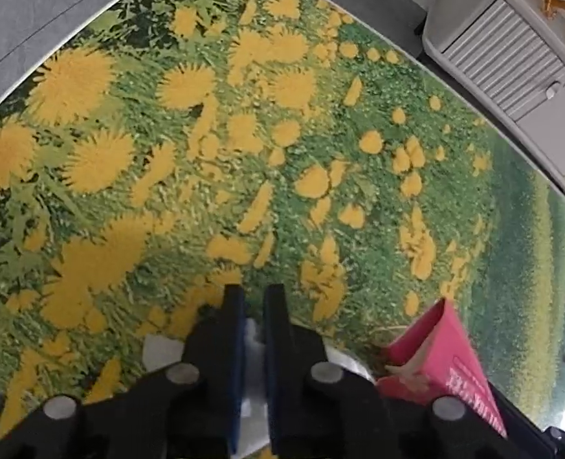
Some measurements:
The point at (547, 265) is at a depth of 22 centimetres.
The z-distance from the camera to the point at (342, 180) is 17 centimetres.
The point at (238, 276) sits 14 centimetres from the camera.
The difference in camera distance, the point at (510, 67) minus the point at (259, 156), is 65 centimetres.
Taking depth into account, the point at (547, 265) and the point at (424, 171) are 12 centimetres apart.
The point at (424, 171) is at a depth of 19 centimetres.
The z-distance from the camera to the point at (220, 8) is 18 centimetres.
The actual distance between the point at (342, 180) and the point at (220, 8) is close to 11 centimetres.
